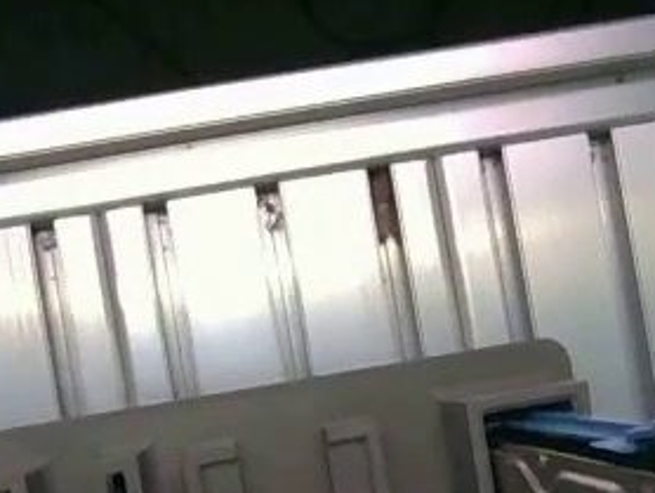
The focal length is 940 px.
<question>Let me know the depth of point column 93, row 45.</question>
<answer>About 1.188 m</answer>
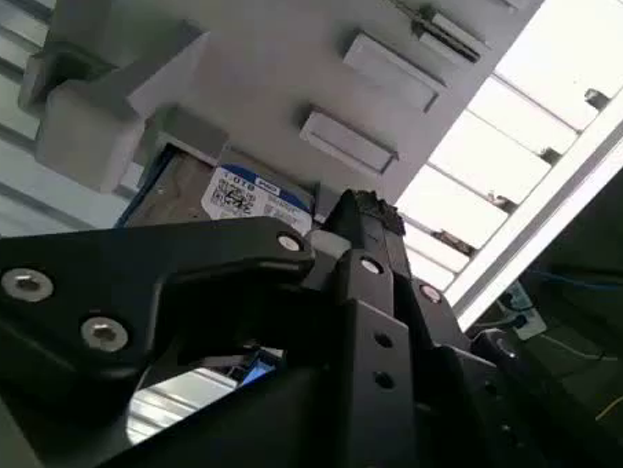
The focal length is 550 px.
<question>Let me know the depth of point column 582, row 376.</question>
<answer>About 1.469 m</answer>
